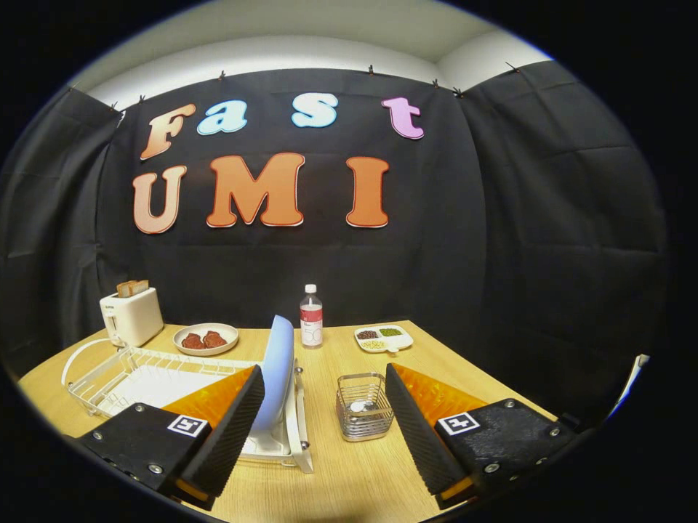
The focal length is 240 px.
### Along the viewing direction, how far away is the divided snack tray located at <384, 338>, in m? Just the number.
0.623

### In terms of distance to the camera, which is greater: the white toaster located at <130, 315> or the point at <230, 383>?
white toaster located at <130, 315>

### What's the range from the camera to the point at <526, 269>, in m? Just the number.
0.699

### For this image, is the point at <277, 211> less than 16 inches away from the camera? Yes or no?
no

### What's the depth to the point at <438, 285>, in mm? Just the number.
880

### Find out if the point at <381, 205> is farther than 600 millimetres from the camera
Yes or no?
yes

